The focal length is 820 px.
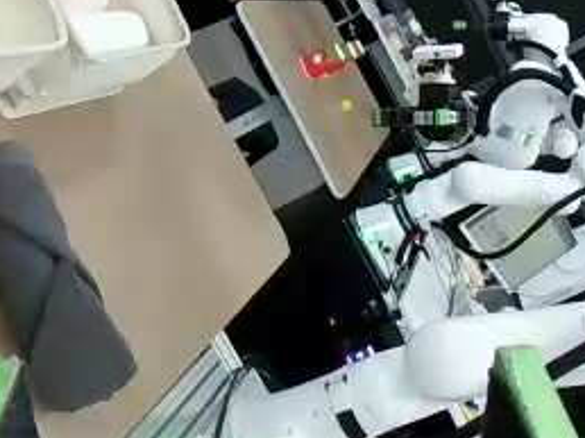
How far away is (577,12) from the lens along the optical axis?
169.65 inches

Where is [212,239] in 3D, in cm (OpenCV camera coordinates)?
(-10.3, 2.7, 105.5)

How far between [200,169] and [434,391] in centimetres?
42.9

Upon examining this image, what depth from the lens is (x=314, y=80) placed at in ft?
7.852

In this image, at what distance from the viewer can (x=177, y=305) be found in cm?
90.1

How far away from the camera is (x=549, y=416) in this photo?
0.121m

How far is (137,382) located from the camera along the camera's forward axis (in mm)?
757

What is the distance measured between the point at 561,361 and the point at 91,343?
1.951 feet

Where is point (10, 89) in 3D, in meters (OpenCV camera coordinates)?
(-0.265, -0.119, 0.735)

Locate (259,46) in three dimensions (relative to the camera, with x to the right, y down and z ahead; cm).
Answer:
(-8.4, -44.5, 209.9)

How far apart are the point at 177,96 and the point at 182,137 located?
0.079 m

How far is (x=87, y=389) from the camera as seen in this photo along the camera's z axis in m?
0.606

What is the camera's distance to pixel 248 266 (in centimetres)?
112.0

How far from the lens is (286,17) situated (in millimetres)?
2422

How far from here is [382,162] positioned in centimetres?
278.3
